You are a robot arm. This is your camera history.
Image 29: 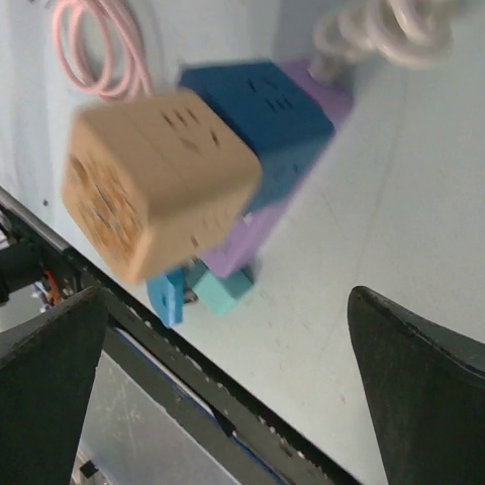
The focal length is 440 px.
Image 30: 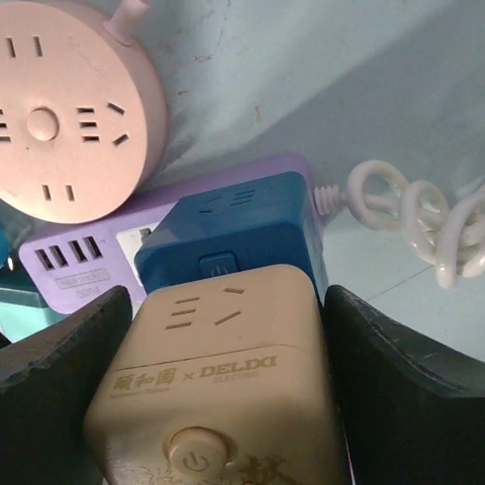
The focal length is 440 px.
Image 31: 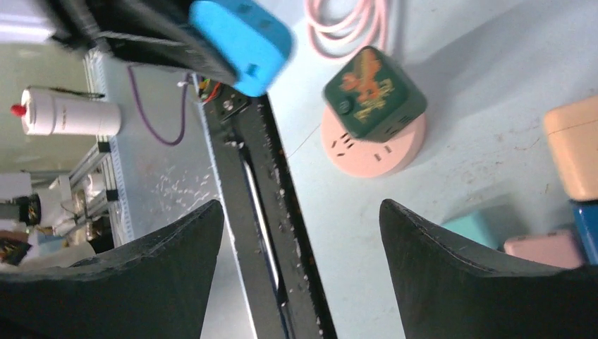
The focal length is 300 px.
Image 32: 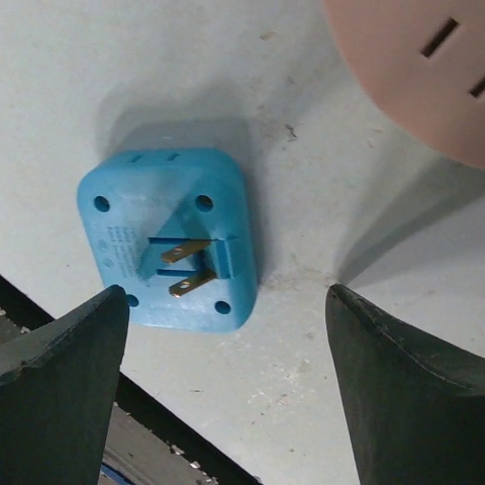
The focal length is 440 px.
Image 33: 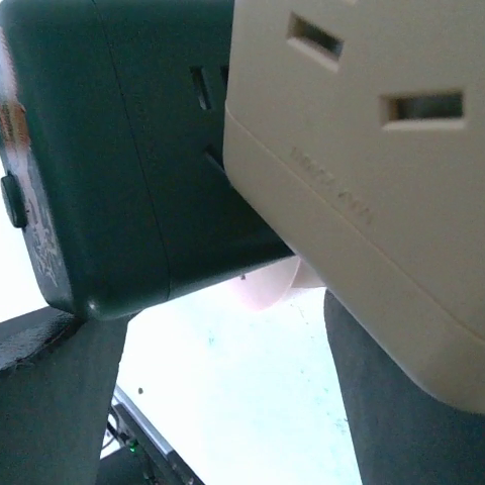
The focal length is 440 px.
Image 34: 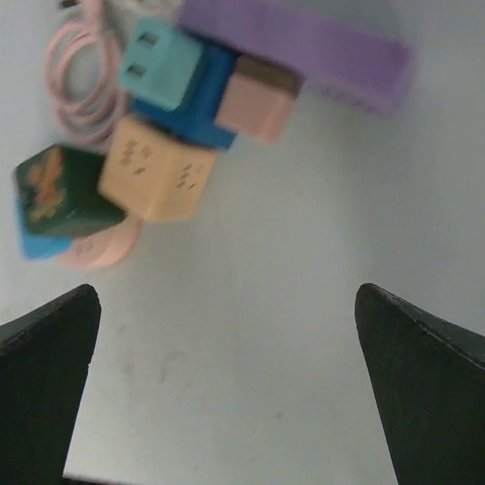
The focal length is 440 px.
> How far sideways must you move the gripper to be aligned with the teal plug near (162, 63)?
left 35 mm
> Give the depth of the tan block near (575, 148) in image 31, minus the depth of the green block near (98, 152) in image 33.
96 mm
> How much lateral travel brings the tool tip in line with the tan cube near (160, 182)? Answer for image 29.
left 22 mm
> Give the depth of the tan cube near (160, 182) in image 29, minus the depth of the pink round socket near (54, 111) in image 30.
-45 mm
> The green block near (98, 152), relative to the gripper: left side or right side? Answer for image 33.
left
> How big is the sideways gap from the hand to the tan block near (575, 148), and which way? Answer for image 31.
right 161 mm
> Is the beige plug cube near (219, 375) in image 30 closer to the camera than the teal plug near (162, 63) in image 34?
yep
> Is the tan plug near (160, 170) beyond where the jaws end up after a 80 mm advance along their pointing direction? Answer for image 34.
yep
